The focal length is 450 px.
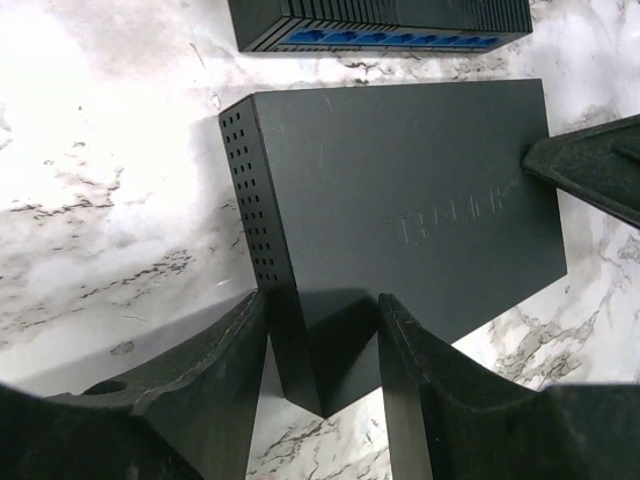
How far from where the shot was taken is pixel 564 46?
0.278 meters

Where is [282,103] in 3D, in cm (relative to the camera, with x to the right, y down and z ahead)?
(-1.1, -3.9, 13.1)

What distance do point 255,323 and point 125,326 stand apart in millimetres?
39

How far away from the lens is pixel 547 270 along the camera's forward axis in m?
0.215

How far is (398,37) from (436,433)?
157 millimetres

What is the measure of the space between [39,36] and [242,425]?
4.36 inches

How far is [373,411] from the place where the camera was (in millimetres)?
182

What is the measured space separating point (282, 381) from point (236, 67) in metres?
0.106

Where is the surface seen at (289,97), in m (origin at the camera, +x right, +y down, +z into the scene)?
(-0.009, -0.041, 0.132)

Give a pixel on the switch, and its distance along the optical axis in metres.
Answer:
(407, 197), 0.159 metres

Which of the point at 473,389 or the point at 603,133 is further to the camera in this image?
the point at 603,133

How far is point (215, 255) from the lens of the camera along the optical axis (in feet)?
0.478

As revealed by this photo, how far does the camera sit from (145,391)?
7.4cm

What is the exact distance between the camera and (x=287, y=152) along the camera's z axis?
132mm

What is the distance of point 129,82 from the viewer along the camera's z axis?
0.132 m

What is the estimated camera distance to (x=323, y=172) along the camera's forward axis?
139 mm

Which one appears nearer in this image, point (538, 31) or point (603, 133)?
point (603, 133)
